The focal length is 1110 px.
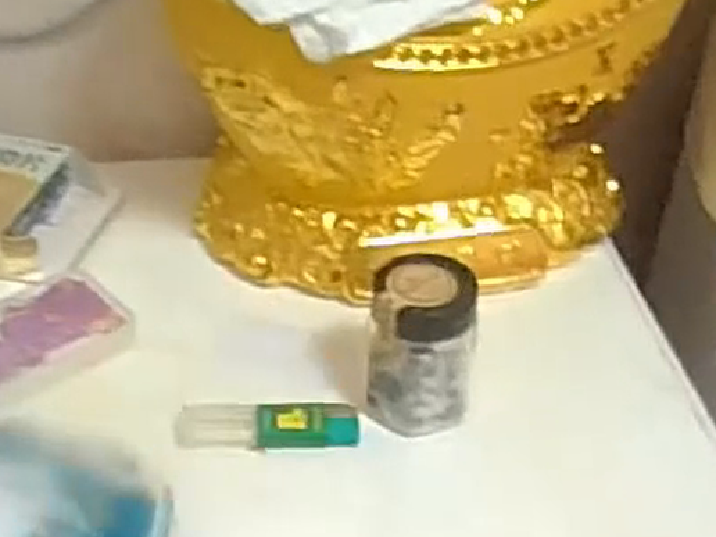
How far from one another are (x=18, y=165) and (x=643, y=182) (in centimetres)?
42.8

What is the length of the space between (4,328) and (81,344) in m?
0.04

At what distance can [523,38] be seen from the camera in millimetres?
530

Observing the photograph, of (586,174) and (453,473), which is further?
(586,174)

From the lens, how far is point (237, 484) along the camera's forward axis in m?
0.49

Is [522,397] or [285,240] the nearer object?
[522,397]

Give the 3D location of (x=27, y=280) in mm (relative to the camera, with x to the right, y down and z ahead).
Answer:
(-179, 7, 591)

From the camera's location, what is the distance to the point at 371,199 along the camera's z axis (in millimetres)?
575

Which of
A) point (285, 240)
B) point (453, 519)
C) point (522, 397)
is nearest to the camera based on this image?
point (453, 519)

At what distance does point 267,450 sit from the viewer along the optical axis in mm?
506

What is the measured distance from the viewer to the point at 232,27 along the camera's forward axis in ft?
1.68

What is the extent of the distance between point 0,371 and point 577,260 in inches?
12.21

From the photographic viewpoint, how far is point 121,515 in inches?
16.92

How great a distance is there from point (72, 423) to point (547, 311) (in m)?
0.25

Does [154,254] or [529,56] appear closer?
[529,56]

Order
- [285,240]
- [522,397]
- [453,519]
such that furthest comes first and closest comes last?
[285,240]
[522,397]
[453,519]

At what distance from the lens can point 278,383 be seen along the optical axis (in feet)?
1.77

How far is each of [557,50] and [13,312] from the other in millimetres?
295

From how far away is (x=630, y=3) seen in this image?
535mm

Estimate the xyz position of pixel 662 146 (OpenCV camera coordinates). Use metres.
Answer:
(0.207, -0.083, 0.790)

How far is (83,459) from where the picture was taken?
0.44m

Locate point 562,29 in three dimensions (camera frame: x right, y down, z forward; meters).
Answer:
(0.094, -0.110, 0.534)

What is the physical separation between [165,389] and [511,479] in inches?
6.54
